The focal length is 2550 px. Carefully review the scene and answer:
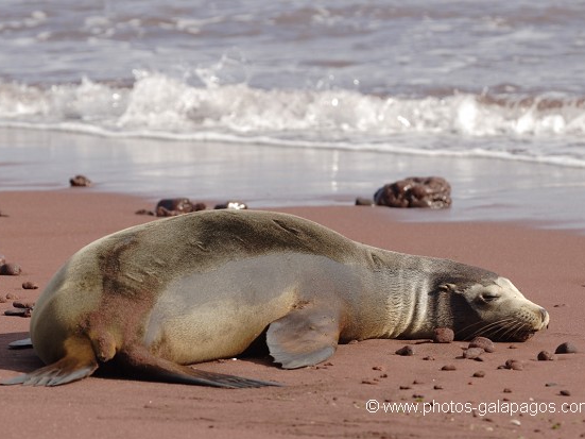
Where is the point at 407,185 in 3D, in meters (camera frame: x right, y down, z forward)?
(0.88, -0.26, 19.47)

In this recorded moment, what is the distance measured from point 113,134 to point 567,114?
5.42 meters

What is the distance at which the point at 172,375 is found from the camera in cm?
950

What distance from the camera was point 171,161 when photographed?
25.5 m

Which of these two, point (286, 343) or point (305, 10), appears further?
point (305, 10)

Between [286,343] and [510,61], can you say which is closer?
[286,343]

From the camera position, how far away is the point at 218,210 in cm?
1125

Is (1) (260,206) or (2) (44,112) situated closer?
(1) (260,206)

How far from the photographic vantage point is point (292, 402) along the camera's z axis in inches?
355

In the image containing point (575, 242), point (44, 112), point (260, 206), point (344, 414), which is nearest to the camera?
point (344, 414)

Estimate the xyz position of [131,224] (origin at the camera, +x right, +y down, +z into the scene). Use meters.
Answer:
(-1.13, 0.04, 17.90)

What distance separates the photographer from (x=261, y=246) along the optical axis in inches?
426

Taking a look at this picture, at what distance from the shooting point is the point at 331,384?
31.8 feet

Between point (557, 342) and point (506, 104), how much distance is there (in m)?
19.7

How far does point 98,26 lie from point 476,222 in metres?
32.9

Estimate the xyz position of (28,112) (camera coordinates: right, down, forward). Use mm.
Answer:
(-3704, -1503, 35706)

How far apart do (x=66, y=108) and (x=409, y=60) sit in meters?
5.94

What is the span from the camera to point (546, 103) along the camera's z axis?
1196 inches

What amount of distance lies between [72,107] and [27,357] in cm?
2460

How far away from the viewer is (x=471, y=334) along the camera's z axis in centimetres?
1190

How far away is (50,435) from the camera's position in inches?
316

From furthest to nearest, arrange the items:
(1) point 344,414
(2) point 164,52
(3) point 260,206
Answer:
(2) point 164,52 > (3) point 260,206 > (1) point 344,414

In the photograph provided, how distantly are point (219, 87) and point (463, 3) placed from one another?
1467cm
